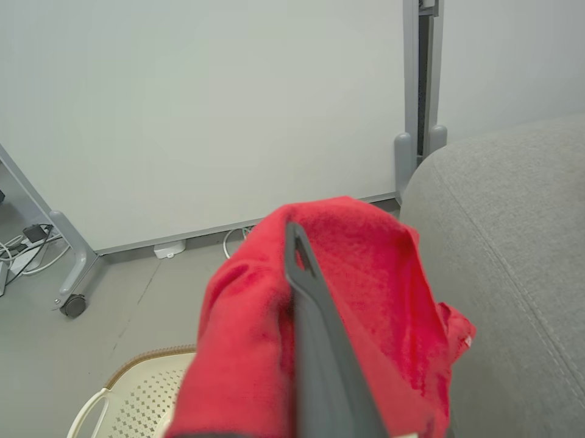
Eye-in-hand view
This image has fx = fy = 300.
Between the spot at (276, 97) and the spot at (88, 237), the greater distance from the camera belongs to the spot at (88, 237).
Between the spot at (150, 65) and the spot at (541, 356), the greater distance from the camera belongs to the spot at (150, 65).
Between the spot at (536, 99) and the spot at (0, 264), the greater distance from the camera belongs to the spot at (0, 264).
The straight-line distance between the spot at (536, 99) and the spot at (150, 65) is 84.5 centimeters.
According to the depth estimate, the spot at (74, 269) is 84.6 centimeters from the camera.
